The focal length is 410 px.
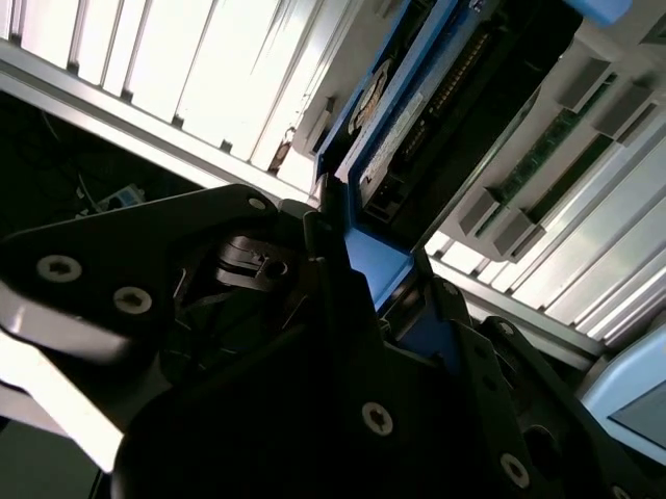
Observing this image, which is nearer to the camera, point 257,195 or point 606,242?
point 257,195

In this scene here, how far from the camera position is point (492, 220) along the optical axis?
309mm

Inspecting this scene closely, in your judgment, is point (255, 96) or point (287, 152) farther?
point (287, 152)

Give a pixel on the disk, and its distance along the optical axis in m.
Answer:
[411, 115], 0.125 m

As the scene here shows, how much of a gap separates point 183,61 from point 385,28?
14.2 cm

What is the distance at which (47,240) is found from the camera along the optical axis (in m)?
0.070

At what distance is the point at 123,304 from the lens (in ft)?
0.217

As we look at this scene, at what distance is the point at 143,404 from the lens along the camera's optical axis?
64mm

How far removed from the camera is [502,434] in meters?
0.073

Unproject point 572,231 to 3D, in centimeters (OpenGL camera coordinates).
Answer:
(20.3, 1.4, -34.4)

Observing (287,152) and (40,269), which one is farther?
(287,152)

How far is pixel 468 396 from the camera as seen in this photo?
80mm

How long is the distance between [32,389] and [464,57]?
12.4 cm

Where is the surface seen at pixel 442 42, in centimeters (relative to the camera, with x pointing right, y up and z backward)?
(3.4, 6.2, -12.4)

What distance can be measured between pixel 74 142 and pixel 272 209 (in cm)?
131.9

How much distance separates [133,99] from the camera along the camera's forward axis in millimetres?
302

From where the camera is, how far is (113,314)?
0.209 ft

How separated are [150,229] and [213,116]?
0.815 ft
